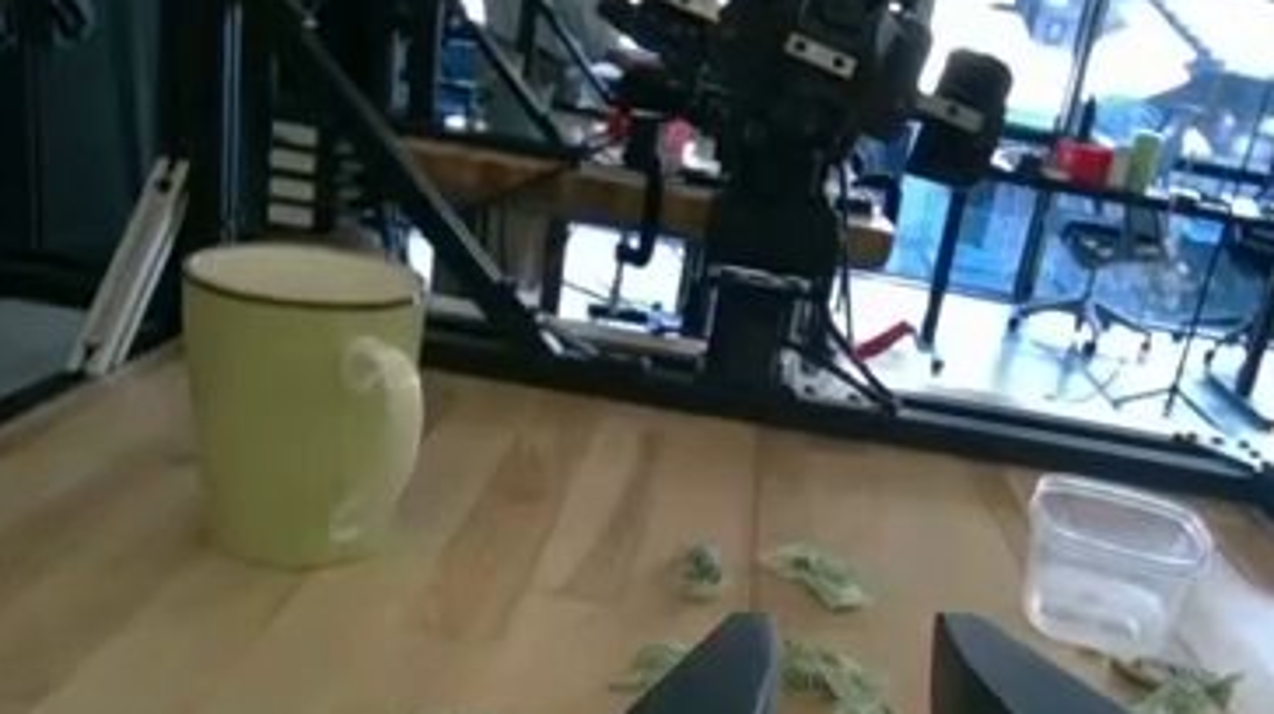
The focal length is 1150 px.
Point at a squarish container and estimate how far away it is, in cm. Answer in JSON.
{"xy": [1121, 544], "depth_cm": 52.8}
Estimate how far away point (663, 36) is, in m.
0.54
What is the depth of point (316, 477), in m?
0.46
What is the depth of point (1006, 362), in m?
3.85
